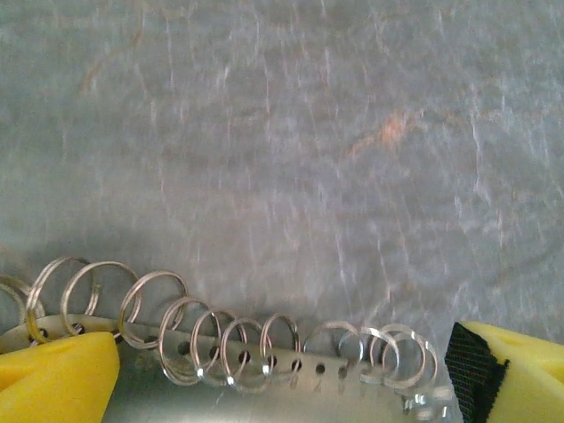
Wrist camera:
**Question:** is the camera less than 30cm away from point (421, 319)
**Answer:** yes

**Question:** i need the depth for point (196, 22)
Measure in cm.
**Answer:** 12.5cm

**Question:** Which is nearest the camera out of point (548, 301) and point (56, 202)?
**Answer:** point (56, 202)

**Question:** Range to point (555, 263)? Measure in cm.
**Answer:** 21.0cm

**Question:** In this picture, how far from the camera is point (512, 81)? Measure in cm.
**Answer:** 21.5cm

**Question:** What's the range from the camera to point (478, 27)? Measure in cm.
**Answer:** 20.6cm

**Question:** Estimate the real-world distance between point (56, 202) and point (196, 22). Measure in cm.
**Answer:** 7.8cm

